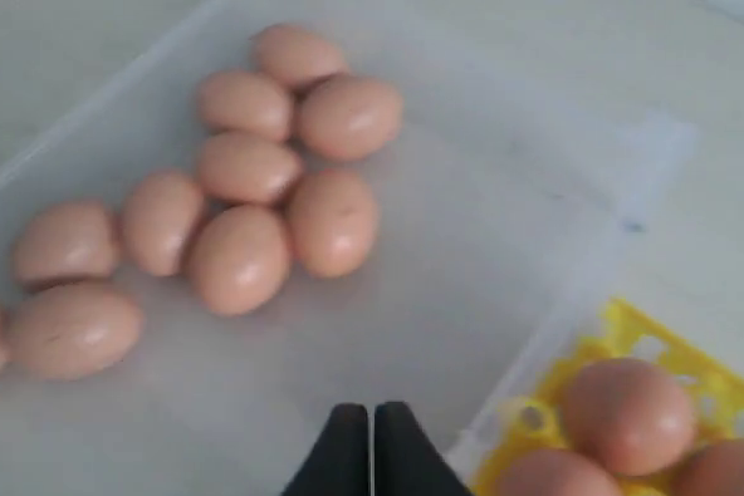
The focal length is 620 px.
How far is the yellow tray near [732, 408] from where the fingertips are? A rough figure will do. roughly 20 cm
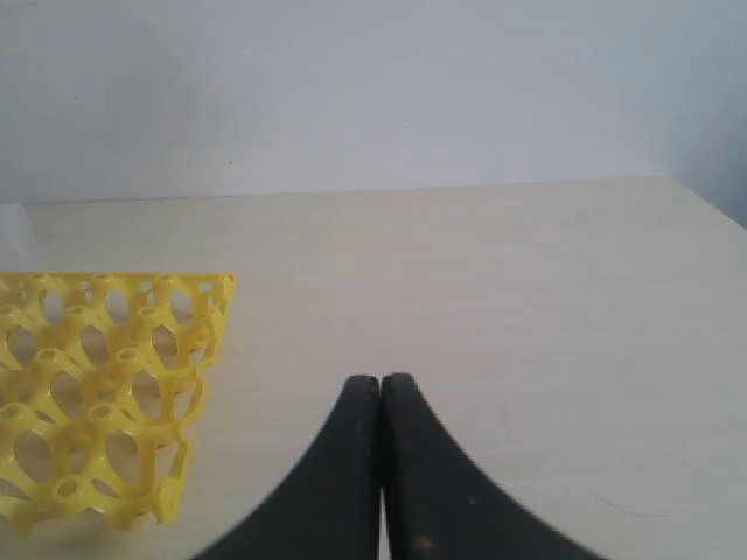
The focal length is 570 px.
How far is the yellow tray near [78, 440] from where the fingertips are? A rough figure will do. roughly 28 cm
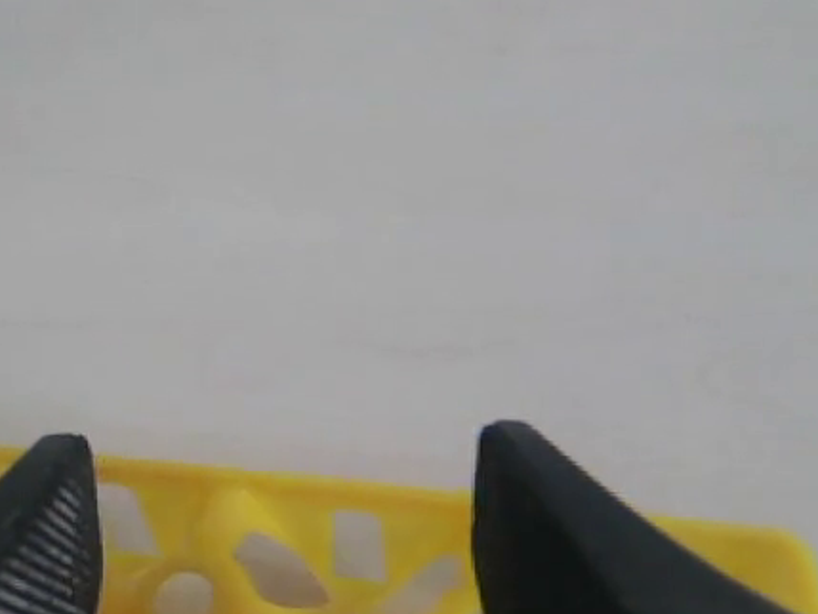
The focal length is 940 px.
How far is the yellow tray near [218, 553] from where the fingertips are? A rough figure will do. roughly 5 cm
